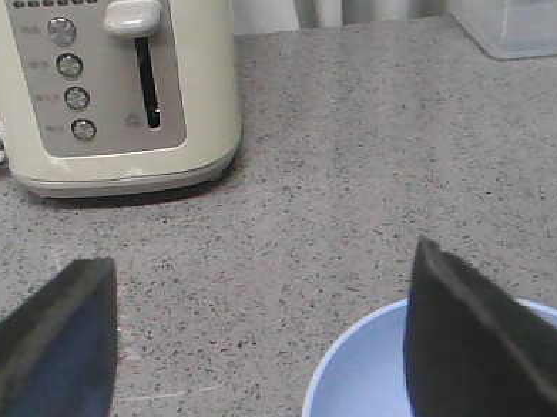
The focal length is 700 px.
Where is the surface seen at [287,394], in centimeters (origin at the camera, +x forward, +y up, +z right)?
(33.0, -8.4, 0.4)

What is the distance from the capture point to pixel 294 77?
57.1 centimetres

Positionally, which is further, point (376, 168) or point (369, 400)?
point (376, 168)

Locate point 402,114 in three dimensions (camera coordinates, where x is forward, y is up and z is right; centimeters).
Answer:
(51.7, 7.0, 9.2)

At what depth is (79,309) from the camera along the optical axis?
0.096 m

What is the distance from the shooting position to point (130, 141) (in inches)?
15.99

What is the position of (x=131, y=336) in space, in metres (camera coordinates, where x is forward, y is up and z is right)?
(0.359, -0.064, -0.074)

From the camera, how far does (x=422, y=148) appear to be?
481 millimetres

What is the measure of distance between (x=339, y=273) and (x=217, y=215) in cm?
8.9

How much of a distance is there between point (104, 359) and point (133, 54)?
0.947 ft

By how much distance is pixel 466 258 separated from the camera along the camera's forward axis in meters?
0.394

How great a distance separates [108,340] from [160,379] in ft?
0.787

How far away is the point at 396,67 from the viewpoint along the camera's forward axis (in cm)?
57.6

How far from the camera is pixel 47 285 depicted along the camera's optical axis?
100mm

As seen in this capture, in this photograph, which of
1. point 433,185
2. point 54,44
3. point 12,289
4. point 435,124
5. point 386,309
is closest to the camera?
point 386,309

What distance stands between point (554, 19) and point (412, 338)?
508 millimetres

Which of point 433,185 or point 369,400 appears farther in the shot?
point 433,185

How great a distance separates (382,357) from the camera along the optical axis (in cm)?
29.5

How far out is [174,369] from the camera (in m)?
0.343

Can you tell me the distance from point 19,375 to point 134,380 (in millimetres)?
270

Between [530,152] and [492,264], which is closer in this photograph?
[492,264]

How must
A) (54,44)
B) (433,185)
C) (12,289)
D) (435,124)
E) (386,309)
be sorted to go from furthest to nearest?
(435,124)
(433,185)
(12,289)
(54,44)
(386,309)

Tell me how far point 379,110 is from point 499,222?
0.476ft
